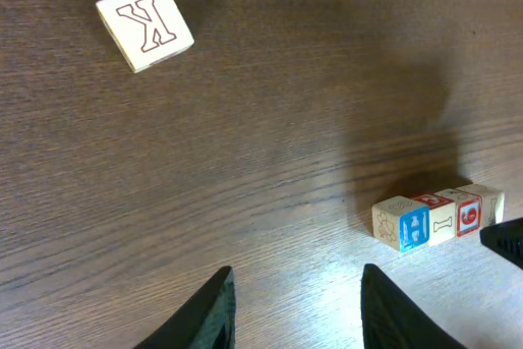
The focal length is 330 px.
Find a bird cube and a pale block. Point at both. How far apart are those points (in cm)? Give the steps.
Bird cube: pixel (400, 215), depth ≈ 24.1 cm
Pale block: pixel (441, 206), depth ≈ 25.8 cm
Difference across the image ≈ 3.8 cm
Depth difference = 25.8 - 24.1 = 1.7 cm
Total distance = √(difference across the image² + depth difference²) = √(3.8² + 1.7²) = 4.2 cm
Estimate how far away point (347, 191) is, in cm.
25.3
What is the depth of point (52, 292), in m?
0.174
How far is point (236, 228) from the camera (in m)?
0.216
